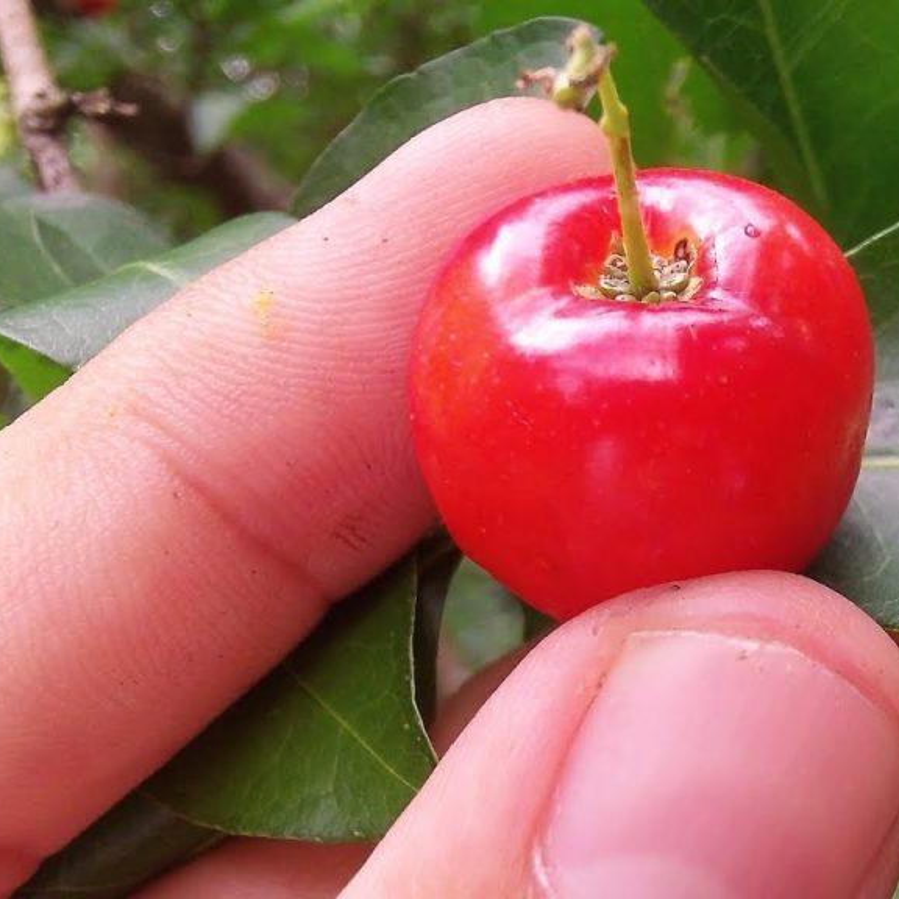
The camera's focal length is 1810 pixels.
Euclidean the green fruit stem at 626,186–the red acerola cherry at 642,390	1 cm
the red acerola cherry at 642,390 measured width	2 cm
